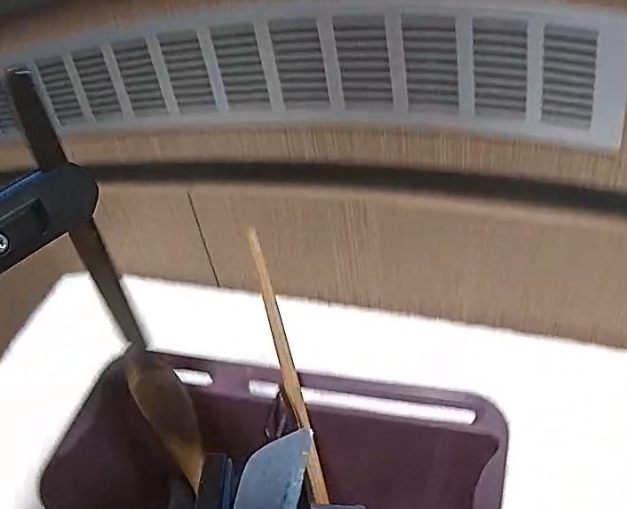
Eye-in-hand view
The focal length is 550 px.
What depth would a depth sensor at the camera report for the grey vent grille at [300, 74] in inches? Maybe 12.3 inches.
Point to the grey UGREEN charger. I can't tell, because I don't see any grey UGREEN charger.
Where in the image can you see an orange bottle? This image doesn't seem to have an orange bottle in it.
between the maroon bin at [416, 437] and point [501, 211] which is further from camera Point [501, 211] is more distant.
